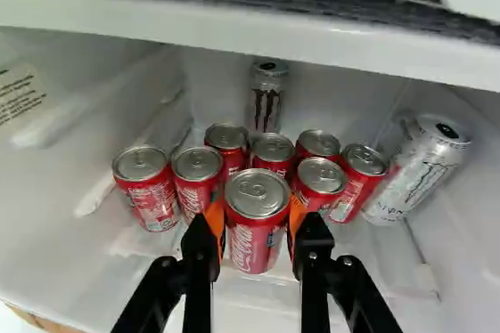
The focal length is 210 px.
Query: distance camera the red can at (x=142, y=170)
Report lengths in cm. Answer in JSON.
Result: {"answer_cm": 21.1}
Query: What would a ruler say the red can at (x=142, y=170) is, lengthwise in cm? Answer in JSON.
Result: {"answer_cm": 10.7}
Query: Please estimate how far the fridge at (x=92, y=60) lies from the tall silver can at (x=435, y=145). Report lengths in cm. Answer in JSON.
Result: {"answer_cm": 33.4}
